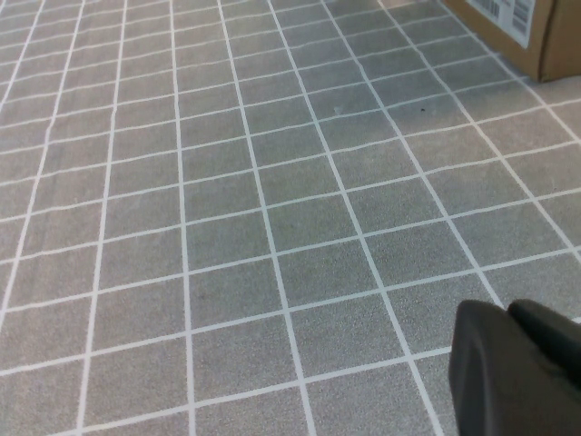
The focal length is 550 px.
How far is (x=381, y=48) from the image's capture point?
45.2 cm

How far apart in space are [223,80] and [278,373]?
275 millimetres

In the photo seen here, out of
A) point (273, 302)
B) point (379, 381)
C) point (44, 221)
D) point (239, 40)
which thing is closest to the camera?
point (379, 381)

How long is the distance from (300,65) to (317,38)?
0.156ft

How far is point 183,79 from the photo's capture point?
45.4 cm

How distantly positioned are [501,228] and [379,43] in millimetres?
229

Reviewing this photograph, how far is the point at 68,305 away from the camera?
0.956 ft

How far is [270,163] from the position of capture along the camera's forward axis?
1.182ft

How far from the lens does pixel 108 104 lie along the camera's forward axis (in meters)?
0.439

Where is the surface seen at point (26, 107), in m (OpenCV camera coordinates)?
(-0.211, -0.100, 0.450)

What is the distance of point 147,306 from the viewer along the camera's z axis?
0.933ft

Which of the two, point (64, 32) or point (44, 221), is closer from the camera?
point (44, 221)

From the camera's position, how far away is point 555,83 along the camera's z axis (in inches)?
15.12

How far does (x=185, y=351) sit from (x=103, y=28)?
0.406 meters

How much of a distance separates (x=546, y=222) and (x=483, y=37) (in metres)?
0.206

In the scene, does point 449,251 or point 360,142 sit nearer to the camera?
point 449,251

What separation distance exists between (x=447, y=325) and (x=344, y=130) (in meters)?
0.169

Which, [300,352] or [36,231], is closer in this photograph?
[300,352]

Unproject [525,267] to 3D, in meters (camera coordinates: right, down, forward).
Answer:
(0.117, 0.018, 0.274)

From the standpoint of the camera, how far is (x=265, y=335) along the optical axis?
263 mm

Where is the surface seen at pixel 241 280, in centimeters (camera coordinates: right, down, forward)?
(-2.4, 2.6, 29.0)

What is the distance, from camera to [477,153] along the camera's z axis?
341mm

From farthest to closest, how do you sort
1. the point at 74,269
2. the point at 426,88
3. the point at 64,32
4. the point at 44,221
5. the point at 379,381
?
the point at 64,32
the point at 426,88
the point at 44,221
the point at 74,269
the point at 379,381
